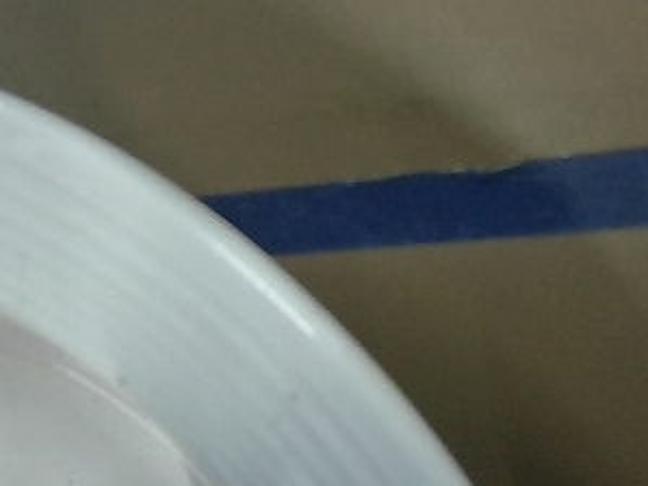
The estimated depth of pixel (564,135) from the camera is 12.6 cm.
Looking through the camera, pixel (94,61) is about 15.0 cm away.
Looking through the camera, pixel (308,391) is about 11.2 cm away.
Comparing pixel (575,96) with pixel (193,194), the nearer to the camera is pixel (575,96).
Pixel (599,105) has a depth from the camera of 12.4 cm.
